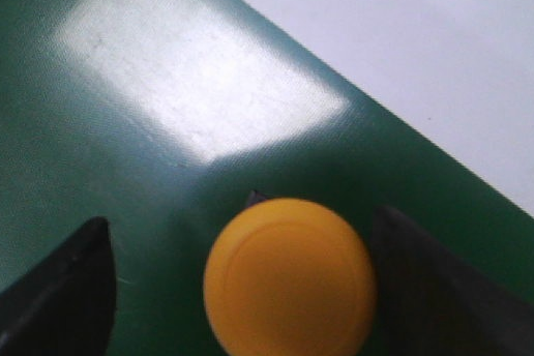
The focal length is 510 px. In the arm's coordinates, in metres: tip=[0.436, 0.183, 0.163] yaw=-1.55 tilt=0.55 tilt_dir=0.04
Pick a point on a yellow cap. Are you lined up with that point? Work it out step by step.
Yellow cap: at (290, 284)
Going straight down, the gripper lands at: (249, 253)
Gap right in the image: about 0.009 m
Gap up in the image: about -0.006 m
Image right, in the arm's axes = (cos(yaw), sin(yaw)) = (cos(-1.55), sin(-1.55)) = (0.021, -1.000)
Image up, in the arm's axes = (-sin(yaw), cos(yaw)) = (1.000, 0.021)
Move = gap right * image right + gap up * image up = 0.009 * (0.021, -1.000) + (-0.006) * (1.000, 0.021) = (-0.006, -0.009) m
Goal = tip + move = (0.436, 0.183) + (-0.006, -0.009) = (0.430, 0.174) m
Distance to move = sqrt((-0.006)^2 + (-0.009)^2) = 0.011 m
Lined up (within 0.02 m)? 0.011 < 0.02, so yes
